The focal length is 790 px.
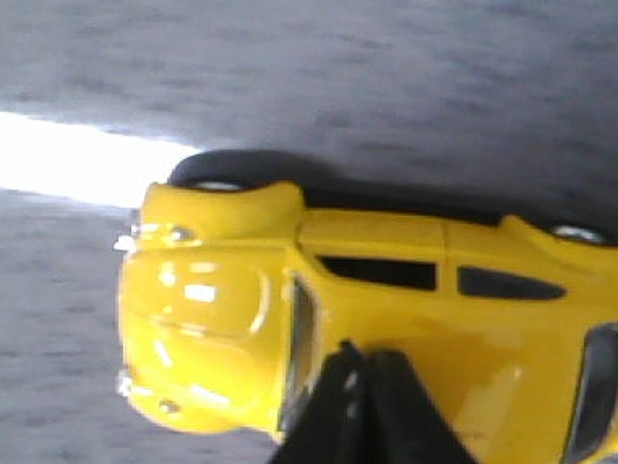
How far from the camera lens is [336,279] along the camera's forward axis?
0.395ft

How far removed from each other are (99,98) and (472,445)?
3.58 inches

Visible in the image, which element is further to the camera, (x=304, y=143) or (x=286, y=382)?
(x=304, y=143)

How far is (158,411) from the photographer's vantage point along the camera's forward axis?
0.442 feet

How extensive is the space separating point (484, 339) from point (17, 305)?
0.096 meters

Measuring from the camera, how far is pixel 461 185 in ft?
0.493

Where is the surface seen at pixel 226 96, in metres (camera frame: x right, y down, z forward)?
(-0.015, -0.025, 0.149)

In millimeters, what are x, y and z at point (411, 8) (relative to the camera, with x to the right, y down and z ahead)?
(18, -40, 141)

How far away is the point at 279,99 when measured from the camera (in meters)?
0.148

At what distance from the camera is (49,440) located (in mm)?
174

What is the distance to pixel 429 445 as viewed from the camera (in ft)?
0.286

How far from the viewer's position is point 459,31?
0.141 m

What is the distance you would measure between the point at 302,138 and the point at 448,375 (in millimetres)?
54

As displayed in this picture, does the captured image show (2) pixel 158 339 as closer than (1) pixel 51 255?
Yes

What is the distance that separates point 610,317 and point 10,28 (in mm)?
117

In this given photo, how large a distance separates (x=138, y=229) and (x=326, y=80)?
0.044m

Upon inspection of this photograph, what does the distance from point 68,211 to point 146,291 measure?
0.126 ft

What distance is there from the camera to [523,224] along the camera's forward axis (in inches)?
5.22

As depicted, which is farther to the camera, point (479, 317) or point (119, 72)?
point (119, 72)

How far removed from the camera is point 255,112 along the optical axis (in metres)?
0.149

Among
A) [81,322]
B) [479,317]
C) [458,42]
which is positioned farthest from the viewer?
[81,322]

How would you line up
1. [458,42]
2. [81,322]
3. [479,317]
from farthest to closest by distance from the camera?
[81,322] > [458,42] > [479,317]

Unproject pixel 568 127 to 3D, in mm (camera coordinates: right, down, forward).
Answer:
(49, -20, 145)
